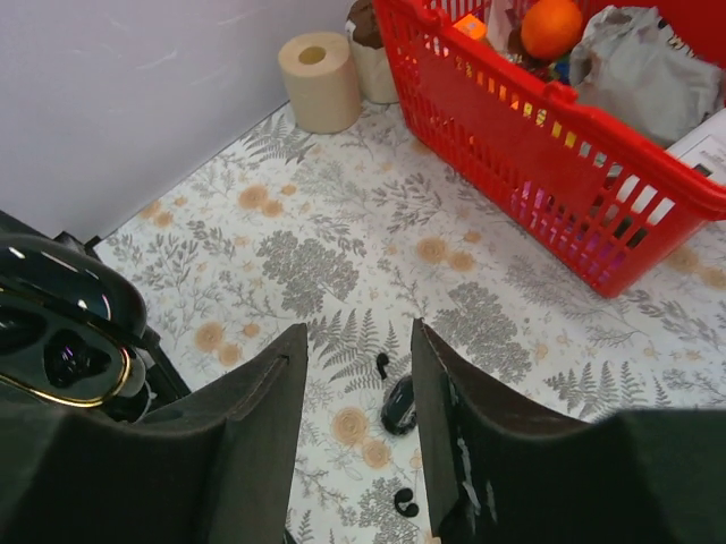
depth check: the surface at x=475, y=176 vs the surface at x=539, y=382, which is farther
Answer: surface at x=475, y=176
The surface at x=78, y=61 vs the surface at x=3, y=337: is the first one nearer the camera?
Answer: no
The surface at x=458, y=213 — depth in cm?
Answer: 59.3
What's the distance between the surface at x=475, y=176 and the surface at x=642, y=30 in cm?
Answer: 23.3
